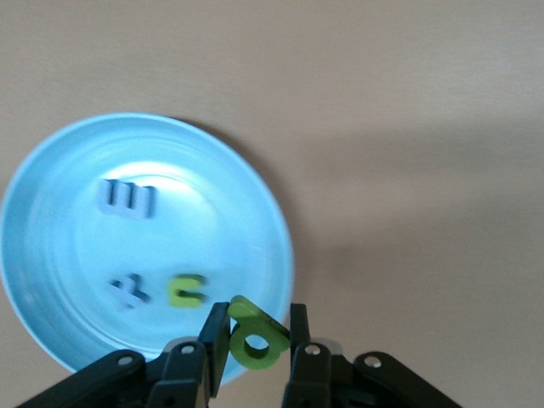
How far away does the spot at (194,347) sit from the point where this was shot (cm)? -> about 11.9 centimetres
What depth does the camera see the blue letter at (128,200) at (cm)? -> about 24.5 centimetres
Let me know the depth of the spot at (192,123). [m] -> about 0.239 metres
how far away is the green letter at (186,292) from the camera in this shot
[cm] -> about 25.5 centimetres
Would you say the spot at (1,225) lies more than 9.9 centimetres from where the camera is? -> yes
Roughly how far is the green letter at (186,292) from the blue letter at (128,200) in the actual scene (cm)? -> about 7.8 centimetres
